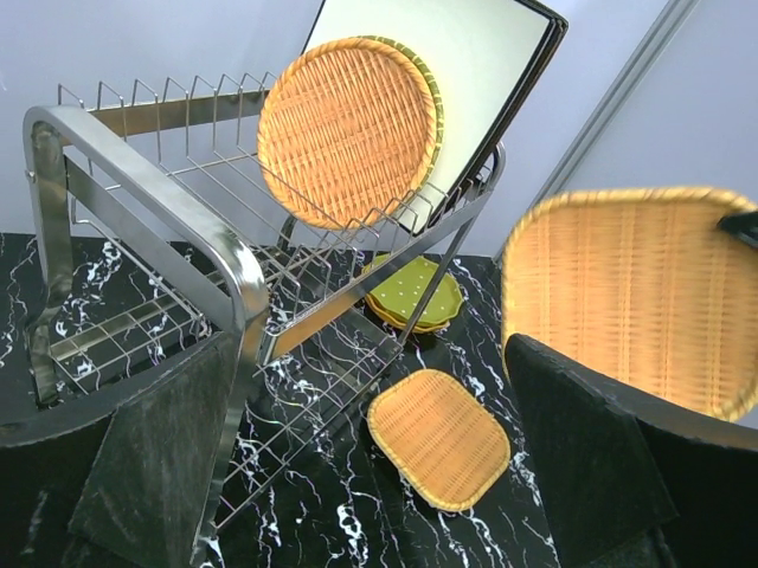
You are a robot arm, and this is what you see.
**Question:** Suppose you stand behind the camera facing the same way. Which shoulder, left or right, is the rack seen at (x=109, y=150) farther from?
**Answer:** right

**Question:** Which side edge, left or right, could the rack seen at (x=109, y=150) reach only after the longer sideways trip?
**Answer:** right

